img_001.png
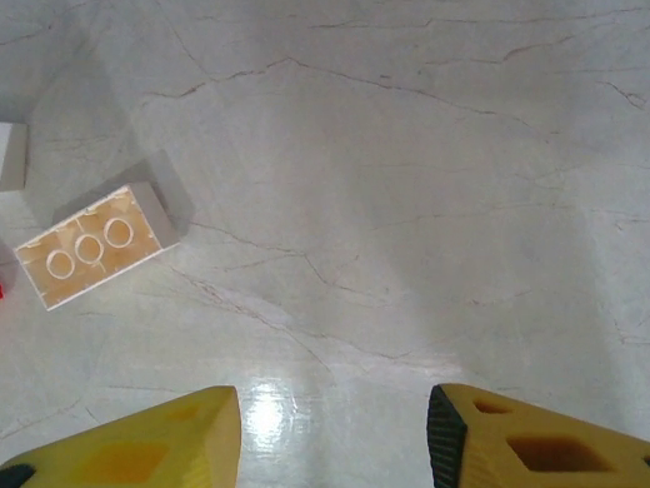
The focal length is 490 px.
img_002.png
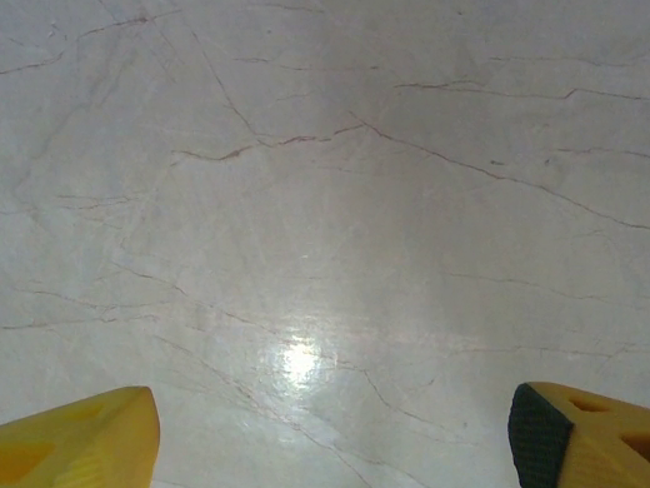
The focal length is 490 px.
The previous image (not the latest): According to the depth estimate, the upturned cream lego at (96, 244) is 214 millimetres from the camera.
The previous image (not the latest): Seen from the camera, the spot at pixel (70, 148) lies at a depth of 229 millimetres.
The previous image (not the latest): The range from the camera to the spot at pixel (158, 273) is 235 millimetres.
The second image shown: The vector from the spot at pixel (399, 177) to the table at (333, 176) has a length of 22 millimetres.
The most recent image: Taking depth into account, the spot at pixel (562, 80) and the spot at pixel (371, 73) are 56 millimetres apart.
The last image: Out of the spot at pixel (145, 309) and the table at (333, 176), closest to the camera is the table at (333, 176).
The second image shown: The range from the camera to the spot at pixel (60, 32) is 170 millimetres.
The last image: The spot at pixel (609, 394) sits 161 millimetres from the camera.
